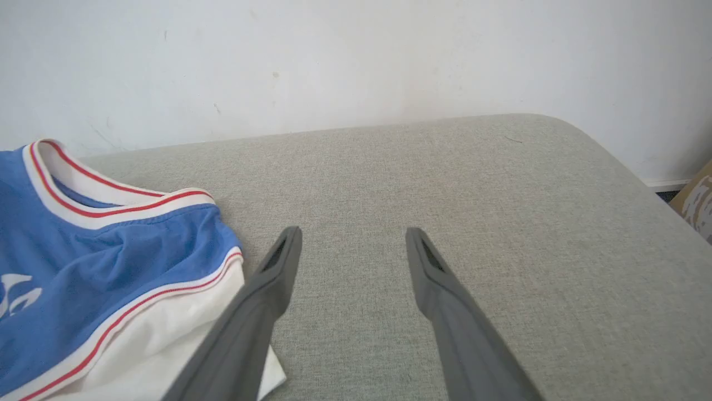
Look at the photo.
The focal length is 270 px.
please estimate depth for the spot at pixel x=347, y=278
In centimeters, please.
Around 20.6 cm.

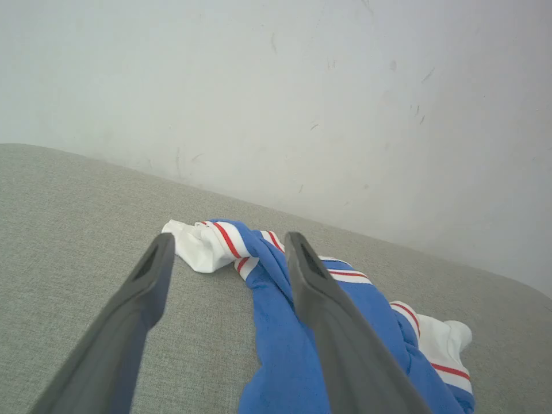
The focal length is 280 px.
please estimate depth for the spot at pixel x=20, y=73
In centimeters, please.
Around 45.3 cm.

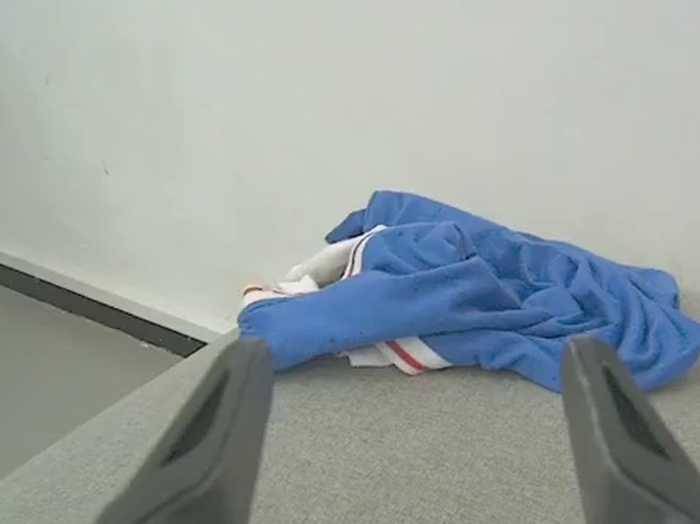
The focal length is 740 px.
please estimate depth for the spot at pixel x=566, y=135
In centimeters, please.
Around 68.8 cm.

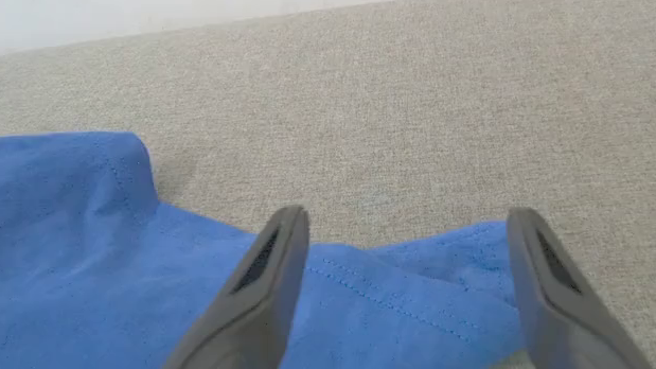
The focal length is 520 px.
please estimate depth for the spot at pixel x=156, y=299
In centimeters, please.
Around 19.5 cm.

